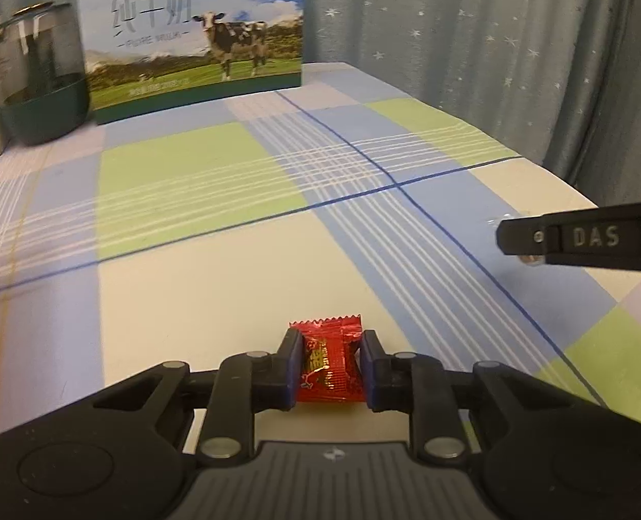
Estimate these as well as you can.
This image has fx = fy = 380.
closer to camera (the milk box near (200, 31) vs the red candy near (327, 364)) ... red candy
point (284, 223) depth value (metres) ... 0.251
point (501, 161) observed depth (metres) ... 0.333
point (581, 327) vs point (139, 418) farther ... point (581, 327)
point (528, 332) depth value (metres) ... 0.185
